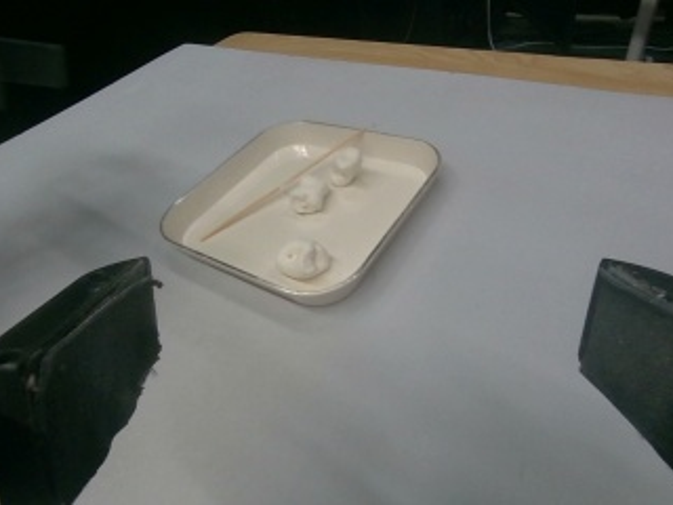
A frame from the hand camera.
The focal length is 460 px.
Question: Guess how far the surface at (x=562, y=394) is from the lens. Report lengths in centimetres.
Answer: 19 centimetres or so.

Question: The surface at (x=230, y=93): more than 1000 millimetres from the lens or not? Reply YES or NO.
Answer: NO

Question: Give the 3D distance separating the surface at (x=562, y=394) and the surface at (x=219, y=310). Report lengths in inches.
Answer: That's roughly 7 inches.

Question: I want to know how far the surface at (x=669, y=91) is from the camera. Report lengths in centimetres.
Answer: It's 37 centimetres away.

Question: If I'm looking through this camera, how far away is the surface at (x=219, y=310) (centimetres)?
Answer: Somewhere near 26 centimetres.

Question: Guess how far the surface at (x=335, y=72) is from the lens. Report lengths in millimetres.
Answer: The camera is 467 millimetres from the surface at (x=335, y=72).

